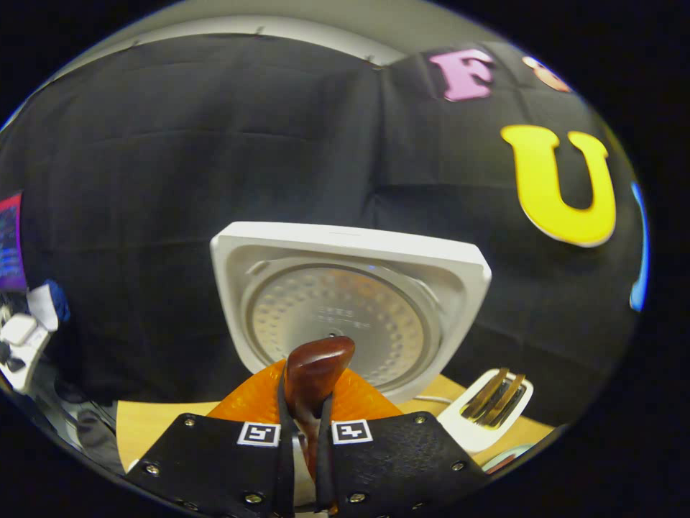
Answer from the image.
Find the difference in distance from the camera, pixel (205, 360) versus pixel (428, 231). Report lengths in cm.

10 cm

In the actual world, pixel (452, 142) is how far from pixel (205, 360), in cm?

100 cm

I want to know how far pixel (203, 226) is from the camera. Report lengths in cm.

50 cm

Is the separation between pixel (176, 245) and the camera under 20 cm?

no

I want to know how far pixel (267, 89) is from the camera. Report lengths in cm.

47 cm

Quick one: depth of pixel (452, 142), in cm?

46 cm

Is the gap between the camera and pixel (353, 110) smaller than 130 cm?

yes

